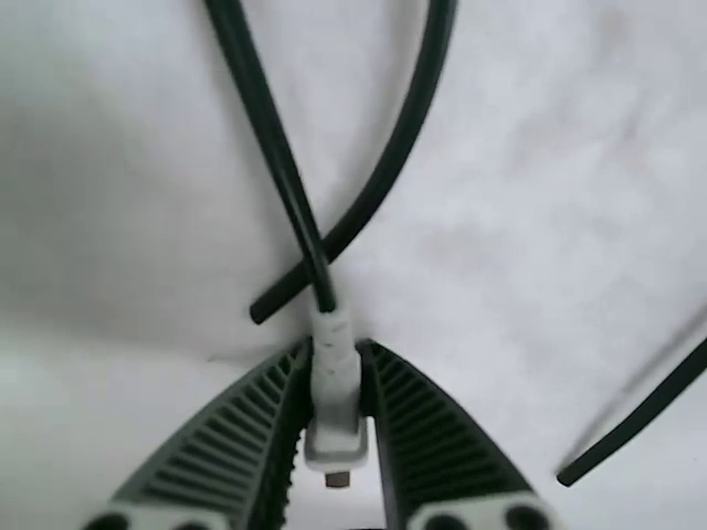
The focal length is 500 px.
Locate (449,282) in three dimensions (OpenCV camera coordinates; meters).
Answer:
(0.023, 0.004, 0.119)

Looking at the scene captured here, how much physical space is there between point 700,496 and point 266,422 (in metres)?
0.191

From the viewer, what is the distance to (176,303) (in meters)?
0.116

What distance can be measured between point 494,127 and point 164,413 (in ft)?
0.371

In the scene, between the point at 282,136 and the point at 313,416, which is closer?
the point at 282,136

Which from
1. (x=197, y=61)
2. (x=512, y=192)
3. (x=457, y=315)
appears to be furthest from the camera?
(x=457, y=315)

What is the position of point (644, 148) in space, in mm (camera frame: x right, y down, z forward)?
(58, -24, 100)

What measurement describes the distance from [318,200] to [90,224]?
1.83 inches

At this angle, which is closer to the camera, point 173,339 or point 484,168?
point 484,168

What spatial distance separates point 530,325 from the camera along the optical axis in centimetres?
13.0

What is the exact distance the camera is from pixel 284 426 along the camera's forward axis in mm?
100

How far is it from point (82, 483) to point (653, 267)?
176 mm

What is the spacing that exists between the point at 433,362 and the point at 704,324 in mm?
72

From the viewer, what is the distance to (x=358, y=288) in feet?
0.391

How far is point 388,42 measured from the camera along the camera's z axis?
86mm

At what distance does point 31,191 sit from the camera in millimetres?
96

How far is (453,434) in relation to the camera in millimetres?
96

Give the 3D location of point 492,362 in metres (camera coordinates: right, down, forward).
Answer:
(0.038, 0.027, 0.138)

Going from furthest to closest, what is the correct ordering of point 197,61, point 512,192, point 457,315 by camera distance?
point 457,315 > point 512,192 > point 197,61

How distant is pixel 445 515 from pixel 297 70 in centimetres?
7.7

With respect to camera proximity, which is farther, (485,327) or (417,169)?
(485,327)

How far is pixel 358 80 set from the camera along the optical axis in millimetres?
89

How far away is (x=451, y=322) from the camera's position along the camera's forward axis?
128 mm
